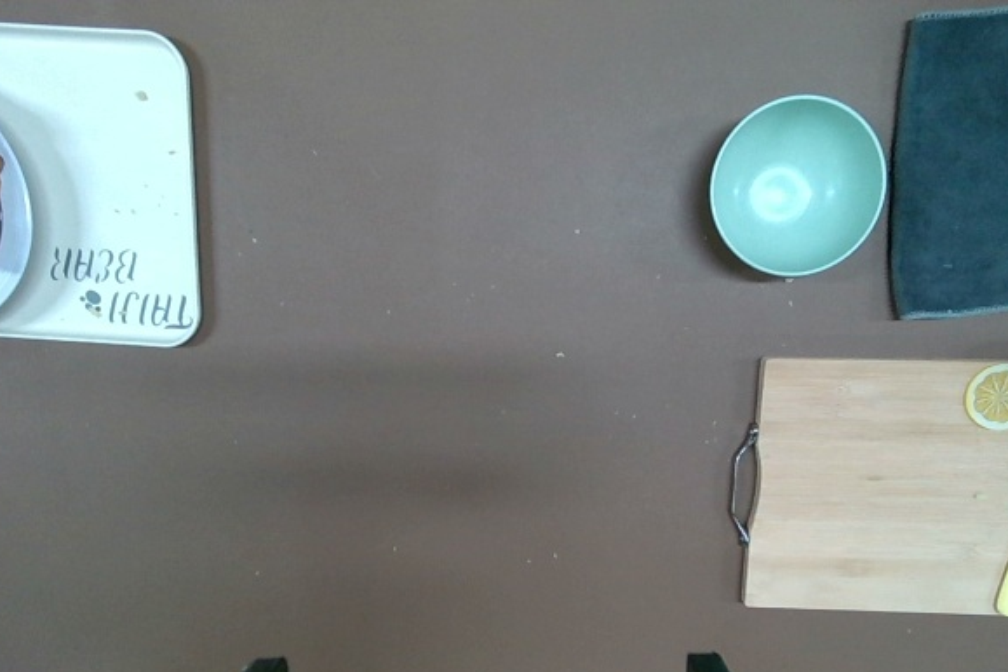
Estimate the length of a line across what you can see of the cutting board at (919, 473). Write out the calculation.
Physical size ≈ 23.8 cm
Endpoints: (915, 612), (923, 361)
Size in pixels = √((923 - 915)² + (612 - 361)²) = 251 px
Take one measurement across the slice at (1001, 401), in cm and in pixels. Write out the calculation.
Physical size ≈ 5.7 cm
Endpoints: (1001, 364), (1001, 429)
Size in pixels = 429 - 364 = 65 px
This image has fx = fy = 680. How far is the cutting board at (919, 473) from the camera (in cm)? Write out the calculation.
Depth = focal length × physical size / size in pixels = 680 × 23.8 / 251 = 64.5 cm
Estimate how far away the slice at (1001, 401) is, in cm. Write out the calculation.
Depth = focal length × physical size / size in pixels = 680 × 5.7 / 65 = 59.6 cm
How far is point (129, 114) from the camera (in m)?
0.584
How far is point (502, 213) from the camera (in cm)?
58.5
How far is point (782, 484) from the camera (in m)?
0.614
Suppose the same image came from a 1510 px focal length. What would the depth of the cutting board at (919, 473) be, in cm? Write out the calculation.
Depth = focal length × physical size / size in pixels = 1510 × 23.8 / 251 = 143.2 cm
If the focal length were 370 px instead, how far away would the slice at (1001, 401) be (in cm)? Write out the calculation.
Depth = focal length × physical size / size in pixels = 370 × 5.7 / 65 = 32.4 cm
